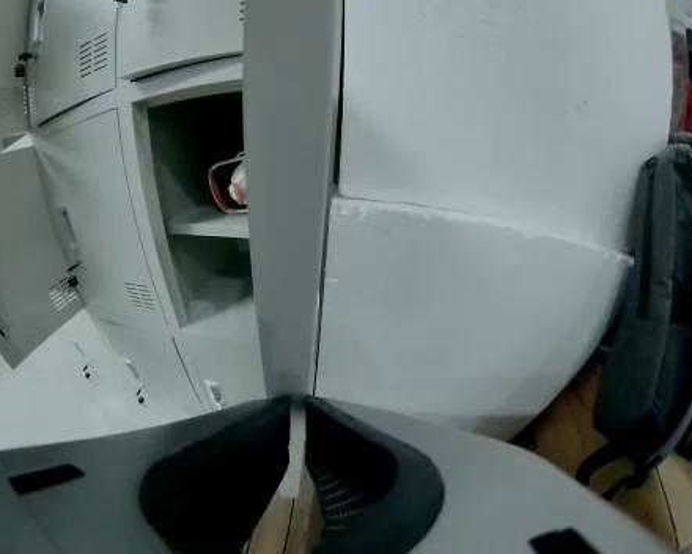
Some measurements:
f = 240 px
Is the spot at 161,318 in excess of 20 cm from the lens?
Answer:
yes
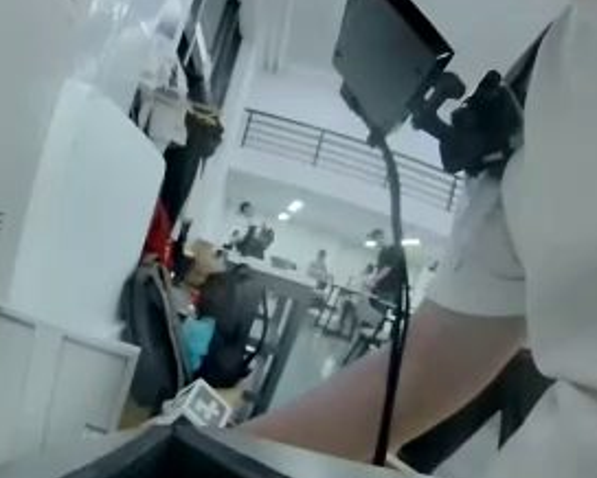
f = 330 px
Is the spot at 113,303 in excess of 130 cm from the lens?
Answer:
no
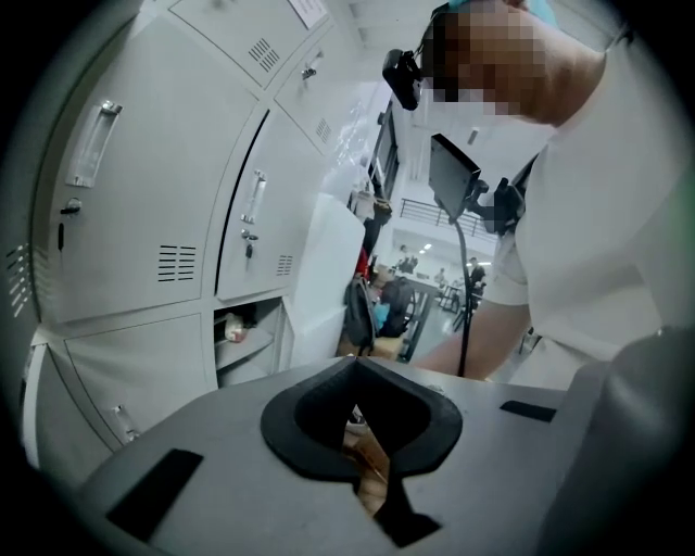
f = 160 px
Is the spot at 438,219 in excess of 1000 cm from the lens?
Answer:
no
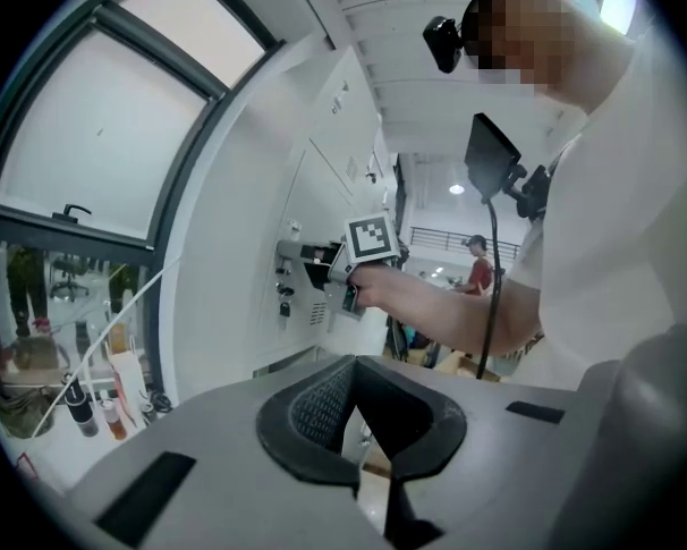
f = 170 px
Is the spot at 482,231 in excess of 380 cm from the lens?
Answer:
yes
